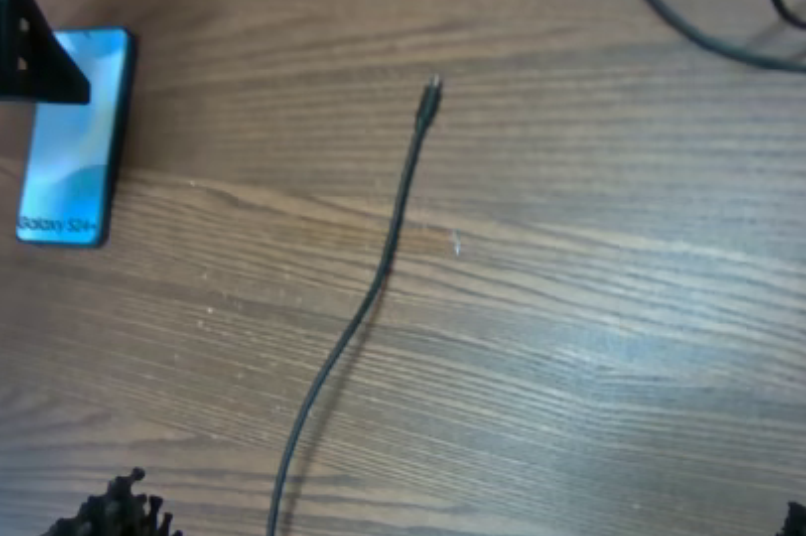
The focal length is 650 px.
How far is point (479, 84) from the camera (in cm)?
38.9
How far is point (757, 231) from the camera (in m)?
0.34
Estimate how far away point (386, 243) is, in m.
0.39
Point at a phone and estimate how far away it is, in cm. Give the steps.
Pixel: (76, 149)
Opposite edges: (59, 245), (95, 30)
Apparent size = sqrt((95 - 59)^2 + (245 - 30)^2) = 218 px
Real size ≈ 15.7 cm
Distance from the camera = focal length * real size / apparent size = 650 * 15.7 / 218 = 46.8 cm
